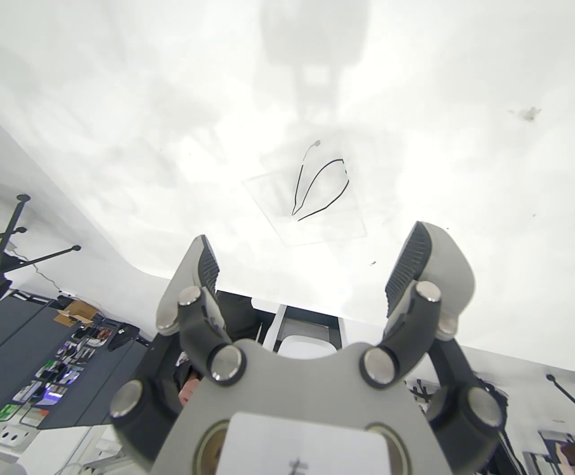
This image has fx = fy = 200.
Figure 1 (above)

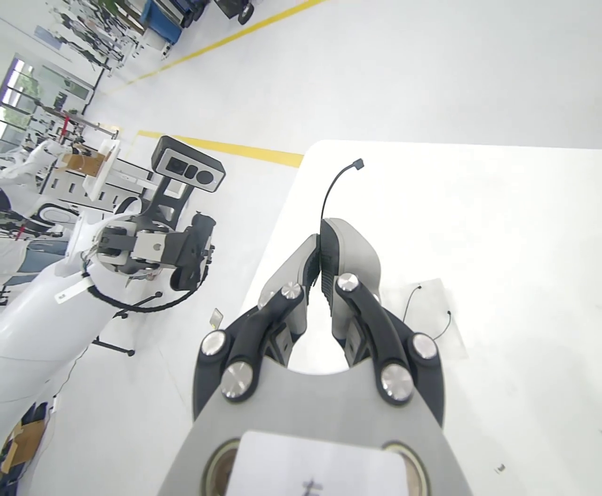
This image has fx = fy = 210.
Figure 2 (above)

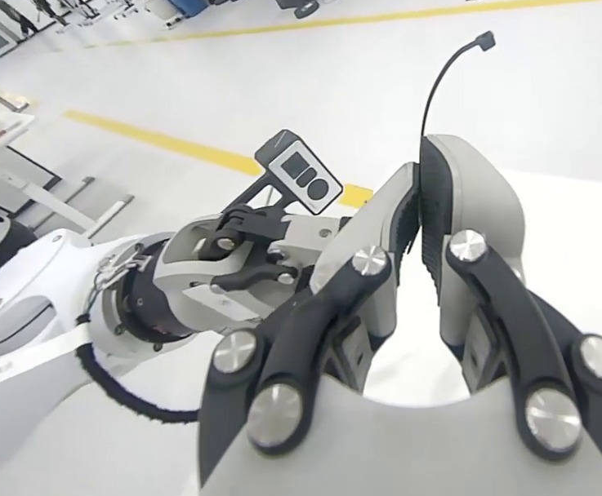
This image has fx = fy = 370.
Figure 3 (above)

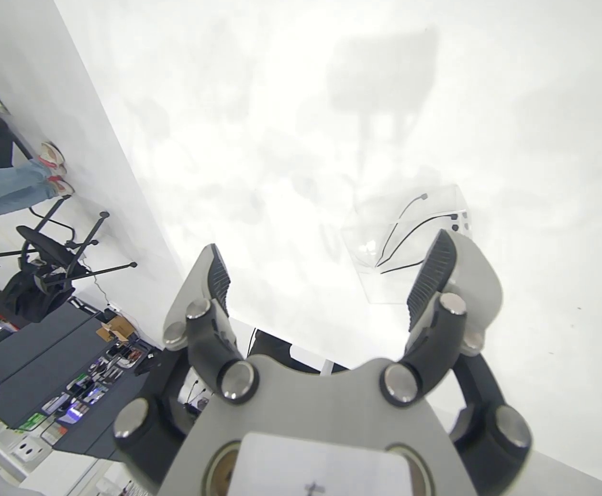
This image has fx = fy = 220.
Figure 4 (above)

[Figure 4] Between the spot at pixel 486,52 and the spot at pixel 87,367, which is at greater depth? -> Between the spot at pixel 486,52 and the spot at pixel 87,367, the greater distance from the camera belongs to the spot at pixel 87,367.
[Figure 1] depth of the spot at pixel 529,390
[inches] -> The spot at pixel 529,390 sits 89.3 in from the camera.
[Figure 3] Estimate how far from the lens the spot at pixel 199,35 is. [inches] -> The estimated depth of the spot at pixel 199,35 from the camera is 171.1 in.
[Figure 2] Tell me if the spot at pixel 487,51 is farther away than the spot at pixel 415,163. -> yes
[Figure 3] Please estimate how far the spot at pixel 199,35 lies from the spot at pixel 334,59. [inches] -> The distance of the spot at pixel 199,35 from the spot at pixel 334,59 is about 105.0 in.
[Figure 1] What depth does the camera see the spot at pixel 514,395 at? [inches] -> Along the camera's viewing axis, the spot at pixel 514,395 is 96.3 in out.
